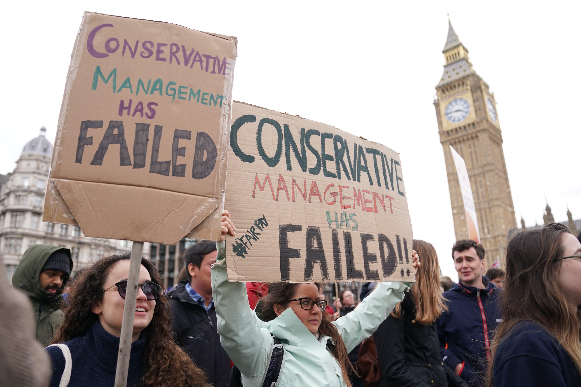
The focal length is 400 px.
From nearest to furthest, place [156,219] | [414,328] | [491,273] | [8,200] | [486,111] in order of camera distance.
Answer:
[156,219], [414,328], [491,273], [8,200], [486,111]

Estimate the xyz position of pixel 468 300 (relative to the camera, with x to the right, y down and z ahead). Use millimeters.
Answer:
(1716, 1029, 3859)

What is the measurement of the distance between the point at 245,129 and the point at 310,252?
0.83 metres

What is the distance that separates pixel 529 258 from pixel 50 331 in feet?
11.3

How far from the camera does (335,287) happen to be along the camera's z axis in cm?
558

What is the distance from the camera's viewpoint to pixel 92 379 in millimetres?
1769

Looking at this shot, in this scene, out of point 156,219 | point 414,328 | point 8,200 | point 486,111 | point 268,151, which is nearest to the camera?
point 156,219

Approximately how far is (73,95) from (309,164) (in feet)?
4.57

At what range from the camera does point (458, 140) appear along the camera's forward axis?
58.1m

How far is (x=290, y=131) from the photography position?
2605 mm

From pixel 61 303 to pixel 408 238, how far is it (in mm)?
2794

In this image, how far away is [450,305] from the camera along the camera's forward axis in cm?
386

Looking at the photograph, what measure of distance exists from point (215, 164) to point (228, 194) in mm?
242

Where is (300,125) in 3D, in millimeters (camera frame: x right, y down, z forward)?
(69, -454, 2670)

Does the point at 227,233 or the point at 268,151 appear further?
the point at 268,151

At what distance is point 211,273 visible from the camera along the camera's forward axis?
210 centimetres

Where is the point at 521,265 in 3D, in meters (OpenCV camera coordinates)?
(1.18, 0.37, 2.05)

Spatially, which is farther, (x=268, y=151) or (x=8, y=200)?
(x=8, y=200)

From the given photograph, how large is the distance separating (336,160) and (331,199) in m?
0.33

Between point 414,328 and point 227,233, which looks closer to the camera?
point 227,233

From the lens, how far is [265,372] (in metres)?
2.18

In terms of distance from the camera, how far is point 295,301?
2.51m

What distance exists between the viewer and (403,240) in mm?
3092
